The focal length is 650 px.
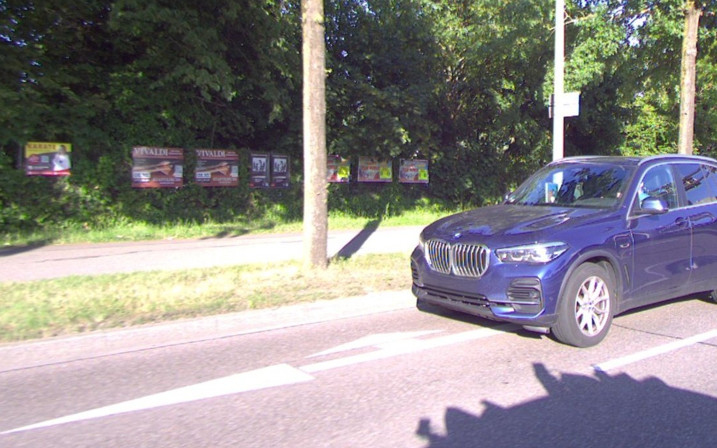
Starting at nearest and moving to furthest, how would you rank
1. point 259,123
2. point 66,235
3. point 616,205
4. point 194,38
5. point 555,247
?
point 555,247
point 616,205
point 66,235
point 194,38
point 259,123

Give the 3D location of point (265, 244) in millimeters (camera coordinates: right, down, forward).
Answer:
(-1622, 333, 11688)

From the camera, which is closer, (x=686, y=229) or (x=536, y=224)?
(x=536, y=224)

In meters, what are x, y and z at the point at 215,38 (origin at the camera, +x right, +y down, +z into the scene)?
(-3.19, -4.01, 14.60)

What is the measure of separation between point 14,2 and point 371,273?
1000 cm

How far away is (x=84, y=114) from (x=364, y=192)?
26.9 feet

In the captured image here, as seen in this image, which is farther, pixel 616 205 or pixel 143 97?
pixel 143 97

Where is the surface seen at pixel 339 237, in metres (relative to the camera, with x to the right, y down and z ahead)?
(-0.35, 0.23, 12.77)

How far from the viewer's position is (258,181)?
16.5 m

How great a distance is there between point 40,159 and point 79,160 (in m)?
0.70

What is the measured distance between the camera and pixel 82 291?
7556 mm

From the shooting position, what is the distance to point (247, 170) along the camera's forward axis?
16.2 m

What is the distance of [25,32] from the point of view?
44.6 ft

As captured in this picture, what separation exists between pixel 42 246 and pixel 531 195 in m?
7.79

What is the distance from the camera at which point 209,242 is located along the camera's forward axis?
11753 mm

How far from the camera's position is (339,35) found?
55.1ft

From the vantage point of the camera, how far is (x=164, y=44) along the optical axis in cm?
1404

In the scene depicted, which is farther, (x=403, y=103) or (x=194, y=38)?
(x=403, y=103)

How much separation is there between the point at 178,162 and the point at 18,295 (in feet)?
25.4

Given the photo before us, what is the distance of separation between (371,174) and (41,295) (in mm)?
12686

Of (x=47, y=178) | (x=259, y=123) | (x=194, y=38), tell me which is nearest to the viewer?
(x=47, y=178)

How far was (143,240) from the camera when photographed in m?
11.7

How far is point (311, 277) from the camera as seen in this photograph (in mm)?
8219
